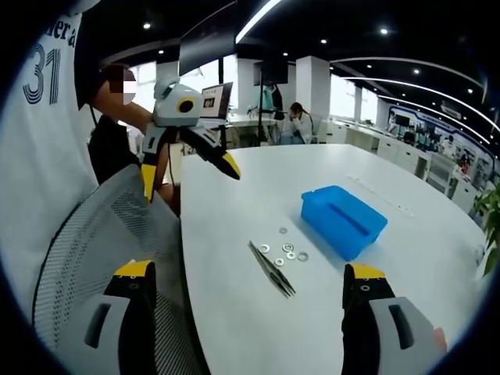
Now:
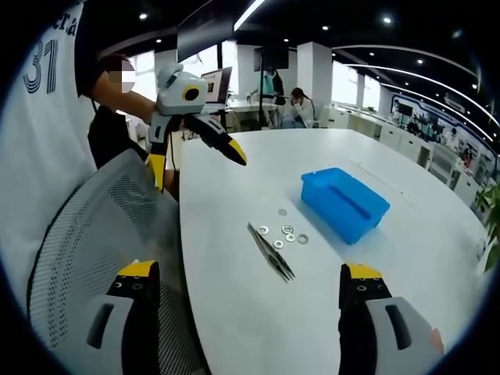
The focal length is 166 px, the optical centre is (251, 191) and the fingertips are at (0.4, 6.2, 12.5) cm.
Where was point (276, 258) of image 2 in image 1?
[277, 275]
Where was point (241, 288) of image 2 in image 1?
[243, 304]
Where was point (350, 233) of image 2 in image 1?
[348, 250]
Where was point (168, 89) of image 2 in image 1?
[163, 100]
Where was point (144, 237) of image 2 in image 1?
[145, 250]
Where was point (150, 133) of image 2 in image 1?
[144, 143]
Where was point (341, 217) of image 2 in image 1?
[339, 235]
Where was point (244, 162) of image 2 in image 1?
[238, 176]
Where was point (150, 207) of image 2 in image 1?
[151, 221]
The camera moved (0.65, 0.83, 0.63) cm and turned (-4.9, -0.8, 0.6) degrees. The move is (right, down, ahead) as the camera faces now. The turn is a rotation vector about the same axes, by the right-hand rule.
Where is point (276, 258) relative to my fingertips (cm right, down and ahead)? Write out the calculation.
Match in image 1: (277, 275)
Lens distortion: small
Without the rotation = (277, 275) rotated by (4.9, 0.8, -0.6) degrees = (279, 258)
Shift in x = 279 - 276 = 3 px, too small to triangulate
Depth by eye ≈ 22.9 cm
Right of the camera ≈ 3.7 cm
Down from the camera ≈ 9.9 cm
Offset = (right, down, depth) - fingertips = (3.7, 9.9, 22.9) - (0.4, 6.2, 12.5) = (3.3, 3.7, 10.4) cm
Between the fingers? no
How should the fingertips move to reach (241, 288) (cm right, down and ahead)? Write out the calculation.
Match in image 1: (243, 304)
Lens distortion: too large to triangulate
Depth by eye ≈ 18.9 cm
Right of the camera ≈ -1.4 cm
Down from the camera ≈ 12.7 cm
Offset = (right, down, depth) - fingertips = (-1.4, 12.7, 18.9) - (0.4, 6.2, 12.5) = (-1.8, 6.5, 6.4) cm
Between the fingers? no
